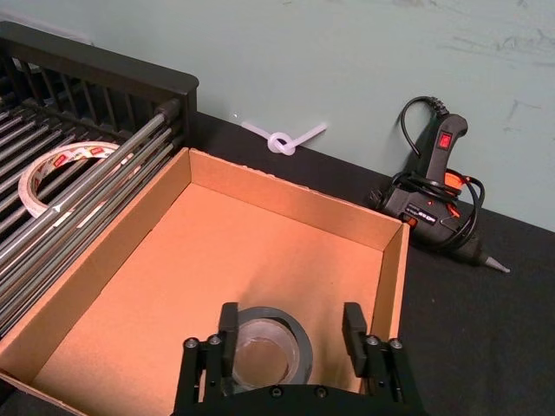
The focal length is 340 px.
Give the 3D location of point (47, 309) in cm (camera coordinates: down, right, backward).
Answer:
(5.6, -13.3, -19.4)

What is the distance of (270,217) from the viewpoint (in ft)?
1.014

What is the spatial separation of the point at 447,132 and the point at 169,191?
0.240 meters

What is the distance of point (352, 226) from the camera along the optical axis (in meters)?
0.291

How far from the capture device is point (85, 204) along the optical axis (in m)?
0.213

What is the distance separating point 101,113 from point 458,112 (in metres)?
0.344

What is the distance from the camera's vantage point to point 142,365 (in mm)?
212

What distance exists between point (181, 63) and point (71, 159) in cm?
15.9

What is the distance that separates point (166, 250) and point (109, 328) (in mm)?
69

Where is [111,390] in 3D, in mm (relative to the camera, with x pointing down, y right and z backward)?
(105, -100, -200)

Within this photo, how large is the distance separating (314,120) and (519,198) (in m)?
0.217

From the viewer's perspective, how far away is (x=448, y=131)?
0.934 feet

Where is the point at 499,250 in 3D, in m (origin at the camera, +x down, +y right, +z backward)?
(0.035, 0.204, -0.316)

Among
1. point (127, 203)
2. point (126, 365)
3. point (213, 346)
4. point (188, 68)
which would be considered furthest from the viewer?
point (188, 68)

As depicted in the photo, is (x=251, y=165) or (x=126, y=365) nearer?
(x=126, y=365)

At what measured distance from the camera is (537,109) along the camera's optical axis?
274mm

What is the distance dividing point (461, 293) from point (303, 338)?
0.152 metres

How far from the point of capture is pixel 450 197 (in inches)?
11.08

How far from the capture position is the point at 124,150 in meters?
0.231

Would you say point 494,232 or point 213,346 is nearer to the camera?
point 213,346

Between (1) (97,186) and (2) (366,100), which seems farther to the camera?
(2) (366,100)

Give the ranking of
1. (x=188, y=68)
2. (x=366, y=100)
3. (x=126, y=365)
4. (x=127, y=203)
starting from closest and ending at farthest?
(x=126, y=365) < (x=127, y=203) < (x=366, y=100) < (x=188, y=68)

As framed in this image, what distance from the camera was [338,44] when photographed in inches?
11.78
